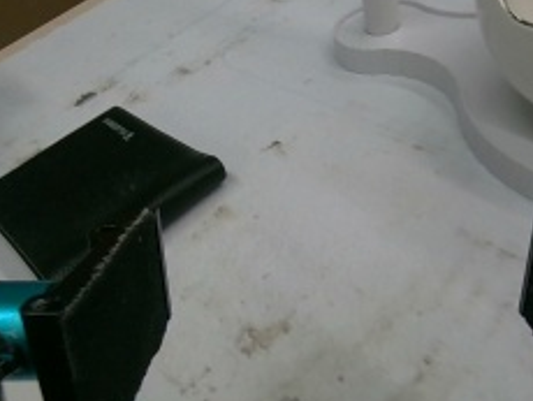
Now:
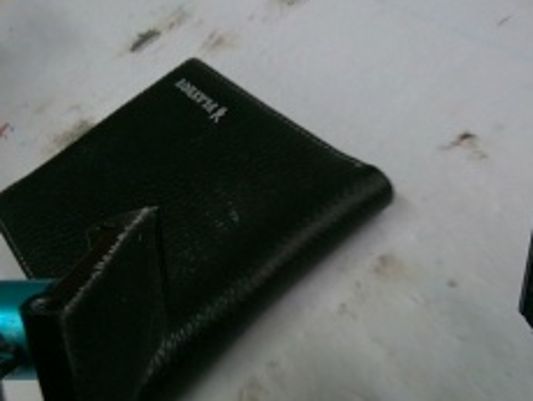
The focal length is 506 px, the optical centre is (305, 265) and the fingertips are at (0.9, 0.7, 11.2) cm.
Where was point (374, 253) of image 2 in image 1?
[214, 205]
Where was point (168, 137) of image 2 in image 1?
[95, 150]
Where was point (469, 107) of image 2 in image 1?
[280, 128]
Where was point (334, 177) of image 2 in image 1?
[192, 163]
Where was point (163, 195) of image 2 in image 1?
[90, 181]
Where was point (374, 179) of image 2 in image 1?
[214, 163]
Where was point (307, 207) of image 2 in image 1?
[173, 178]
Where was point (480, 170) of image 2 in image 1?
[281, 160]
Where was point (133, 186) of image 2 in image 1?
[71, 178]
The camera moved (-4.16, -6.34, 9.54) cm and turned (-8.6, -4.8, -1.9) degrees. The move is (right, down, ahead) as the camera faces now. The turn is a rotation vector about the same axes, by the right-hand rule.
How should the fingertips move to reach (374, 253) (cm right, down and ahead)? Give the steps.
Same point in image 1: (214, 205)
Lens distortion: small
Corrected for the turn = (214, 205) rotated by (8.6, 4.8, 1.9) degrees = (259, 125)
Shift in y = 125 − 253 = -128 px
Pixels from centre = 125 − 265 = -140 px
Depth = (focal length × move down − pixels from centre × move ahead) ÷ shift = (506 × (-6.34) − (-140) × 9.54) ÷ (-128) = (-3208.04 − (-1335.6)) ÷ (-128) = -1872.44 ÷ (-128) = 14.6 cm
Right of the camera = (x − centre x) × depth ÷ focal length = (374 − 305) × 14.6 ÷ 506 = 2.0 cm
Down from the camera = (y − centre y) × depth ÷ focal length = (253 − 265) × 14.6 ÷ 506 = -0.3 cm
From the fingertips = (right, down, depth) − fingertips = (2.0, -0.3, 14.6) − (0.9, 0.7, 11.2) = (1.1, -1.0, 3.4) cm
If I closed now, would that point be between the fingertips? no
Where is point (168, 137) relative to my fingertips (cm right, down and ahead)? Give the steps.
Same point in image 1: (95, 150)
Lens distortion: small
Corrected for the turn = (95, 150) rotated by (8.6, 4.8, 1.9) degrees = (140, 65)
Shift in y = 65 − 137 = -72 px
Pixels from centre = 65 − 265 = -200 px
Depth = (focal length × move down − pixels from centre × move ahead) ÷ shift = (506 × (-6.34) − (-200) × 9.54) ÷ (-72) = (-3208.04 − (-1908)) ÷ (-72) = -1300.04 ÷ (-72) = 18.1 cm
Right of the camera = (x − centre x) × depth ÷ focal length = (168 − 305) × 18.1 ÷ 506 = -4.9 cm
Down from the camera = (y − centre y) × depth ÷ focal length = (137 − 265) × 18.1 ÷ 506 = -4.6 cm
From the fingertips = (right, down, depth) − fingertips = (-4.9, -4.6, 18.1) − (0.9, 0.7, 11.2) = (-5.8, -5.3, 6.9) cm
If I closed now, would that point be between the fingertips? no
